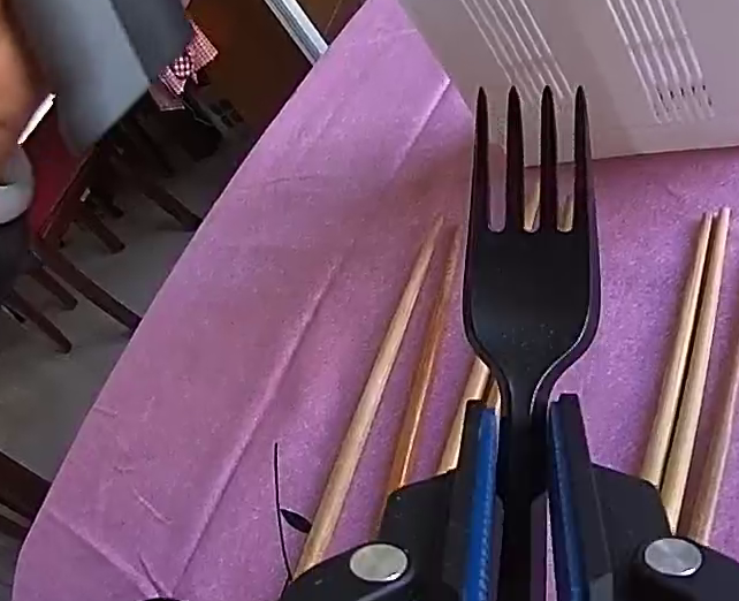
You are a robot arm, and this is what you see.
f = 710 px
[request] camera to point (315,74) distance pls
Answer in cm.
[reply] 51.0 cm, roughly.
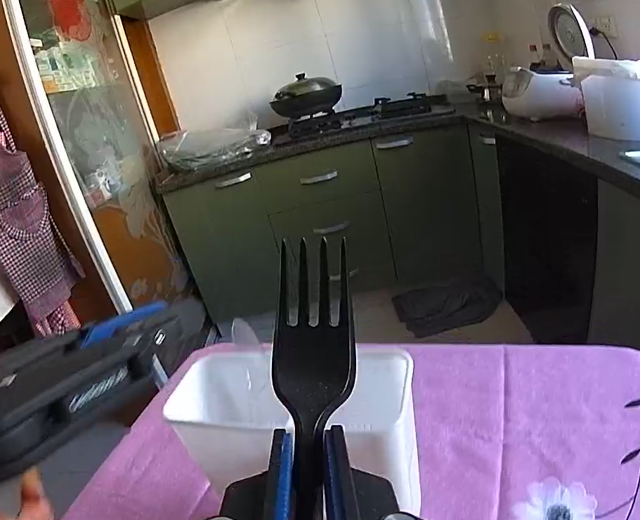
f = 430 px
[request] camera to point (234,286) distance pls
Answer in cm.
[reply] 189.5 cm, roughly.
